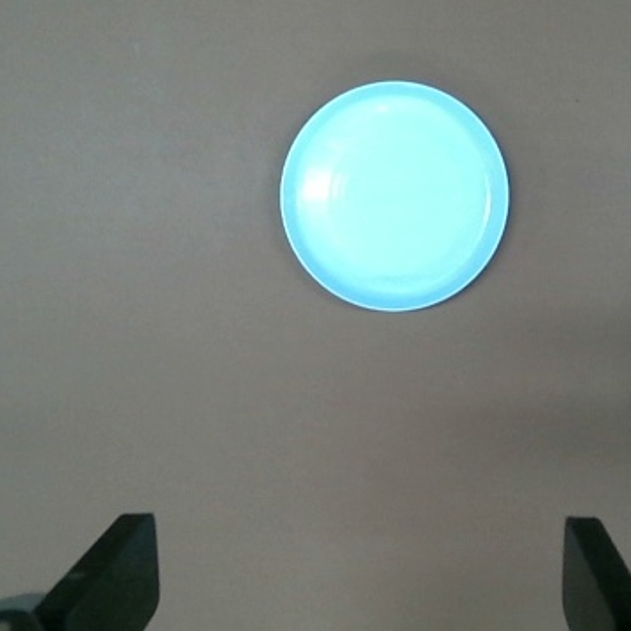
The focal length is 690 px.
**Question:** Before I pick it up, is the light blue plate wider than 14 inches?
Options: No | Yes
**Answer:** No

